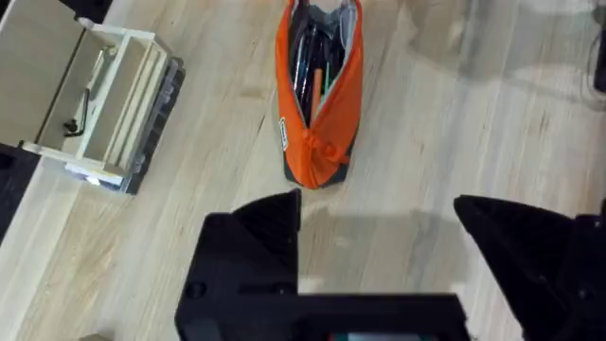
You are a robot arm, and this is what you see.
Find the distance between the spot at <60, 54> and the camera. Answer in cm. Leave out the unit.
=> 43.4
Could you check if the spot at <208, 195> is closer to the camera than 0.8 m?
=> yes
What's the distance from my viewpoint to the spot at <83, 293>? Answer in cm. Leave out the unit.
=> 45.9
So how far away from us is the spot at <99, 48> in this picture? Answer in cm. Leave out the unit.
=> 47.8
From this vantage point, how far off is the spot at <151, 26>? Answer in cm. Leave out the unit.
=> 54.2
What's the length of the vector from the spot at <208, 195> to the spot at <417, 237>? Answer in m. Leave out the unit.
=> 0.269
